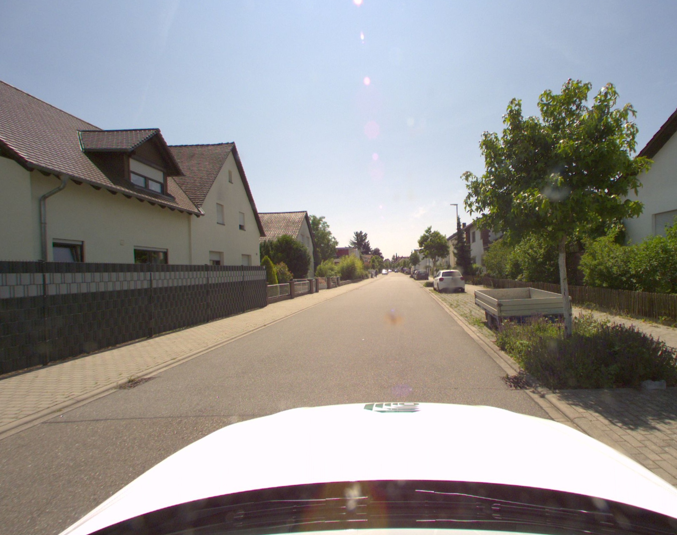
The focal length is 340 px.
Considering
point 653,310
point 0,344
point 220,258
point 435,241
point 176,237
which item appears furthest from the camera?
point 435,241

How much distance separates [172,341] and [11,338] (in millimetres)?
2760

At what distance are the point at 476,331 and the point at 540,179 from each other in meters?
4.31

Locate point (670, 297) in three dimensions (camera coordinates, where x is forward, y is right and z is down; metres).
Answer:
(6.77, 7.66, 0.67)

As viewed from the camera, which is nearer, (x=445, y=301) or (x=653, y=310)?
(x=653, y=310)

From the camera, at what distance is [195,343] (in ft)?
27.5

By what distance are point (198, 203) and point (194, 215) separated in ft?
1.98

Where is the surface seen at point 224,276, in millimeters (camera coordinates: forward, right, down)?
(12980, -3982, 322)

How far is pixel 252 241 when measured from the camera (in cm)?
2441

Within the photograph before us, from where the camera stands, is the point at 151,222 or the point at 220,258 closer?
the point at 151,222

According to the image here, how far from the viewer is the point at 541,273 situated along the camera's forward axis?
14712 millimetres

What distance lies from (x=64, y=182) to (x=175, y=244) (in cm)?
610

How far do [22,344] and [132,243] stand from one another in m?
7.70

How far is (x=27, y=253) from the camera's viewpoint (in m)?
10.2

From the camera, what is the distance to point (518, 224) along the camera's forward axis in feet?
18.5

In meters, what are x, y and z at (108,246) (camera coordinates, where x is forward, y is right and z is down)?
(12.55, -7.47, -0.66)

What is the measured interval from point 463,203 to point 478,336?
3.21m

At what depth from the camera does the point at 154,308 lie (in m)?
9.53

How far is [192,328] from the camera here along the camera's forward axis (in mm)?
10589

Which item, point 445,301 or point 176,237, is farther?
point 176,237

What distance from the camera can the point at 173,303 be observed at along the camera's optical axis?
1014 cm

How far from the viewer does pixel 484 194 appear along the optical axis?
5472mm

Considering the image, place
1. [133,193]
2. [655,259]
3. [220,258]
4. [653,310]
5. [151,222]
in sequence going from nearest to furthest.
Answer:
1. [653,310]
2. [655,259]
3. [133,193]
4. [151,222]
5. [220,258]
